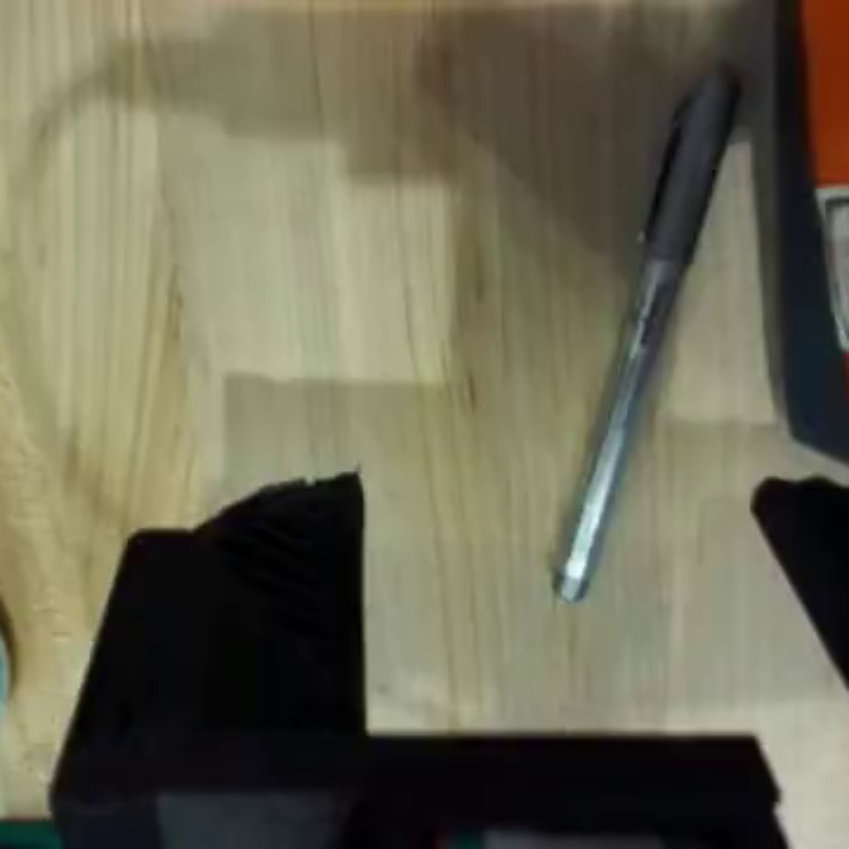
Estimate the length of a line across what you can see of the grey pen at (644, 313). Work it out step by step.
Actual size ≈ 14.3 cm
Endpoints: (559, 596), (720, 66)
Apparent size = sqrt((720 - 559)^2 + (596 - 66)^2) = 554 px
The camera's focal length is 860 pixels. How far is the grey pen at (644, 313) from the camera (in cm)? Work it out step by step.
Distance from the camera = focal length * actual size / apparent size = 860 * 14.3 / 554 = 22.2 cm
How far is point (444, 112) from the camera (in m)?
0.221
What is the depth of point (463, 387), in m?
0.242
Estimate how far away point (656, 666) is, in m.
0.258
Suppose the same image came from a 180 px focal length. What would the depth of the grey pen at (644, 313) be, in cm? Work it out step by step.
Distance from the camera = focal length * actual size / apparent size = 180 * 14.3 / 554 = 4.6 cm
